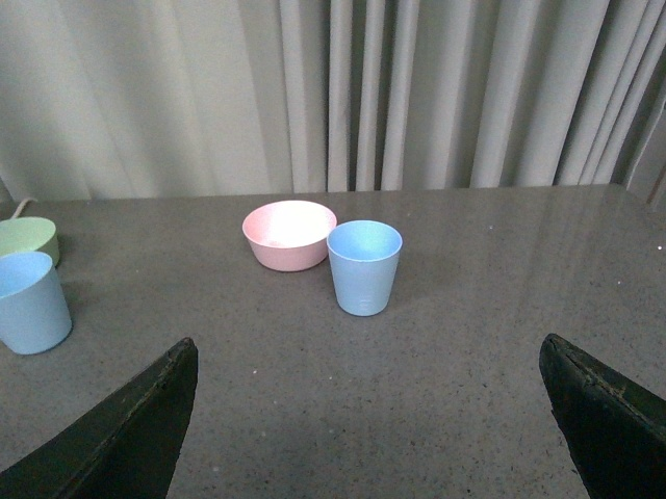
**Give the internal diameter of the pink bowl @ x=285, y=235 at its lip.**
10.8 cm

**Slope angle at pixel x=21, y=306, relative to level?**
85 deg

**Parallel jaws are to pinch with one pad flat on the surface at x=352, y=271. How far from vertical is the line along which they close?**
81 deg

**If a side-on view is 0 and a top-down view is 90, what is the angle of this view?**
33 deg

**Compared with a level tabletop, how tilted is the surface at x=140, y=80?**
85 deg

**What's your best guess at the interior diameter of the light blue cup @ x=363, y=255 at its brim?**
7.0 cm

